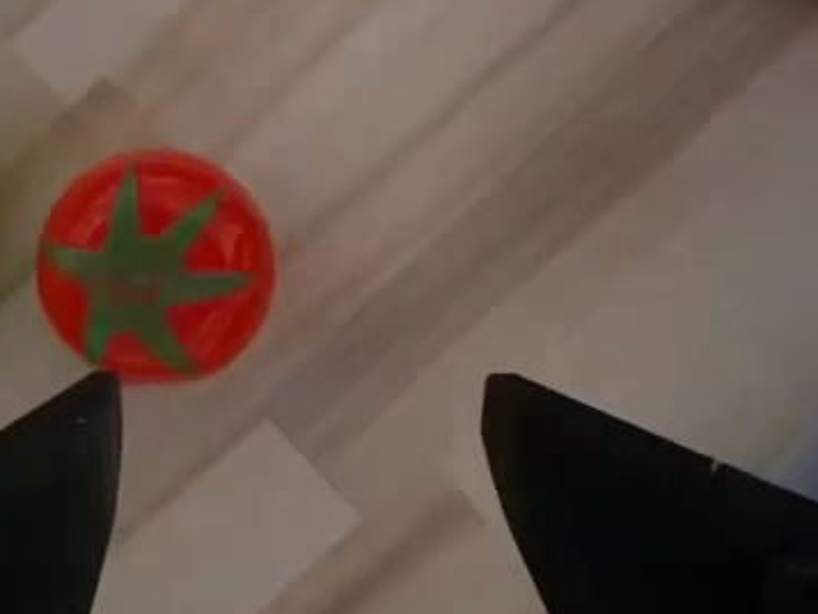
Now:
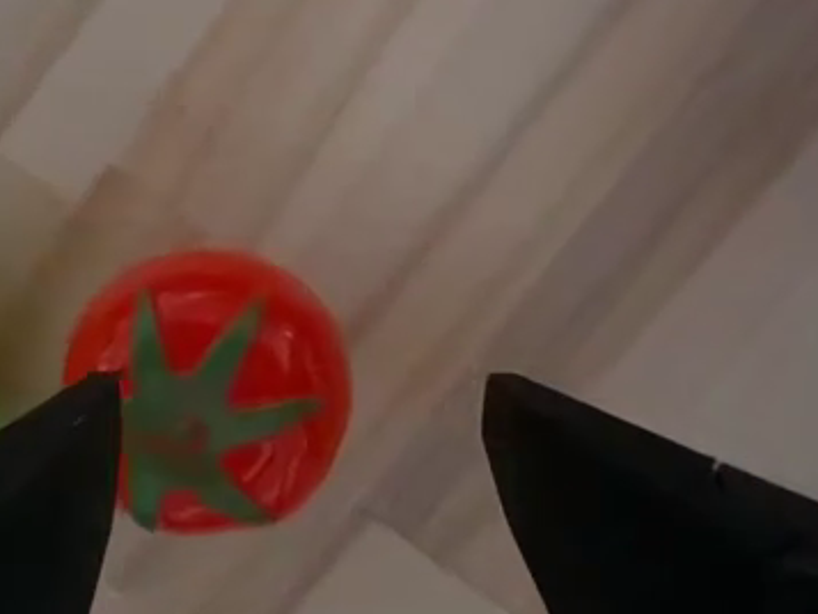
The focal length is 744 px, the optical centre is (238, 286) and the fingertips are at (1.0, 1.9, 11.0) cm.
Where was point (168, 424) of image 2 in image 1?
[130, 275]
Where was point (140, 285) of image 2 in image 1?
[126, 164]
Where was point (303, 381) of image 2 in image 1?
[240, 267]
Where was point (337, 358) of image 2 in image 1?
[268, 263]
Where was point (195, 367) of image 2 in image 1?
[160, 235]
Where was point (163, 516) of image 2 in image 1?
[109, 357]
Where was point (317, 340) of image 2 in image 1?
[256, 242]
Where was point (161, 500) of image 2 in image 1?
[110, 341]
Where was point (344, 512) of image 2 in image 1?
[248, 405]
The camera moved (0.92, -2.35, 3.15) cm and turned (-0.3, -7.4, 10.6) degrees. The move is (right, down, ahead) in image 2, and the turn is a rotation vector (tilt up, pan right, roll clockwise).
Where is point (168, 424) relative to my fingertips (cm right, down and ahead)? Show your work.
In image 1: (130, 275)
Lens distortion: small
Corrected for the turn = (130, 275) rotated by (0.3, 7.4, -10.6) degrees = (226, 282)
Shift in y = 282 - 424 = -142 px
Pixels from centre = 282 - 286 = -4 px
Depth = (focal length × move down - pixels from centre × move ahead) / shift = (744 × (-2.35) - (-4) × 3.15) / (-142) = (-1748.4 - (-12.6)) / (-142) = -1735.8 / (-142) = 12.2 cm
Right of the camera = (x - centre x) × depth / focal length = (168 - 238) × 12.2 / 744 = -1.1 cm
Down from the camera = (y - centre y) × depth / focal length = (424 - 286) × 12.2 / 744 = 2.3 cm
Offset = (right, down, depth) - fingertips = (-1.1, 2.3, 12.2) - (1.0, 1.9, 11.0) = (-2.1, 0.4, 1.2) cm
Between the fingers? maybe
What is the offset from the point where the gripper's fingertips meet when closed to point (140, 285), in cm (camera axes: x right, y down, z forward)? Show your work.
In image 1: (126, 164)
Lens distortion: small
Corrected for the turn = (126, 164) rotated by (0.3, 7.4, -10.6) degrees = (202, 175)
Shift in y = 175 - 285 = -110 px
Pixels from centre = 175 - 286 = -111 px
Depth = (focal length × move down - pixels from centre × move ahead) / shift = (744 × (-2.35) - (-111) × 3.15) / (-110) = (-1748.4 - (-349.65)) / (-110) = -1398.75 / (-110) = 12.7 cm
Right of the camera = (x - centre x) × depth / focal length = (140 - 238) × 12.7 / 744 = -1.7 cm
Down from the camera = (y - centre y) × depth / focal length = (285 - 286) × 12.7 / 744 = 0.0 cm
Offset = (right, down, depth) - fingertips = (-1.7, 0.0, 12.7) - (1.0, 1.9, 11.0) = (-2.7, -1.9, 1.7) cm
Between the fingers? no
